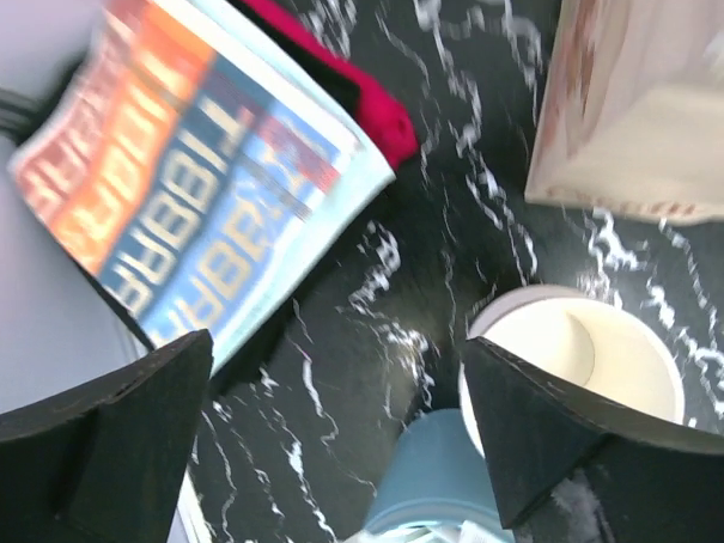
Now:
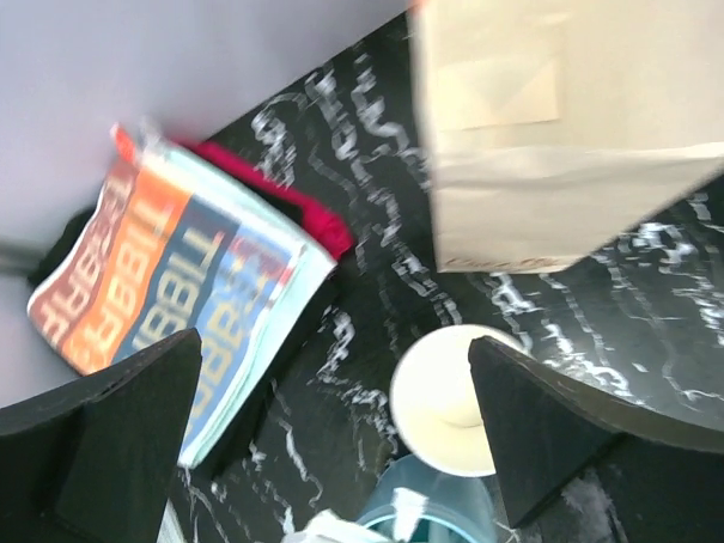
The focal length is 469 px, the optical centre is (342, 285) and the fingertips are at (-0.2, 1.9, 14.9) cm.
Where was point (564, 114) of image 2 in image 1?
out of view
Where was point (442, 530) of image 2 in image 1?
[478, 514]
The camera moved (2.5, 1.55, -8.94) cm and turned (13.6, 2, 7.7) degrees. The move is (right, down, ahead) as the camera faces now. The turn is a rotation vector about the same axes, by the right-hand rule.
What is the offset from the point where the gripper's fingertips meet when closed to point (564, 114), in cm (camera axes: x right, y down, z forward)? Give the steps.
In image 1: out of view, so can't triangulate
Depth by eye ≈ 17.1 cm
Right of the camera = (x - centre x) · depth / focal length = (564 - 342) · 17.1 / 469 = 8.1 cm
Down from the camera = (y - centre y) · depth / focal length = (114 - 285) · 17.1 / 469 = -6.2 cm
Offset = (right, down, depth) - fingertips = (8.1, -6.2, 17.1) - (-0.2, 1.9, 14.9) = (8.3, -8.1, 2.2) cm
Between the fingers? no
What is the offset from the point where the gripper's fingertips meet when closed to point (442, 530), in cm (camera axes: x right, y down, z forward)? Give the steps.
In image 1: (478, 514)
Lens distortion: small
With the camera's turn undone = (478, 514) rotated by (-13.6, -2, -7.7) degrees = (522, 645)
Disparity in y = 645 - 530 = 115 px
Pixels from centre = 645 - 285 = 360 px
Depth = (focal length · move down - pixels from centre · move ahead) / disparity = (469 · 1.55 - 360 · (-8.94)) / 115 = (726.95 - (-3218.4)) / 115 = 3945.35 / 115 = 34.3 cm
Right of the camera ≈ 7.4 cm
Down from the camera ≈ 18.2 cm
Offset = (right, down, depth) - fingertips = (7.4, 18.2, 34.3) - (-0.2, 1.9, 14.9) = (7.6, 16.3, 19.4) cm
Between the fingers? no
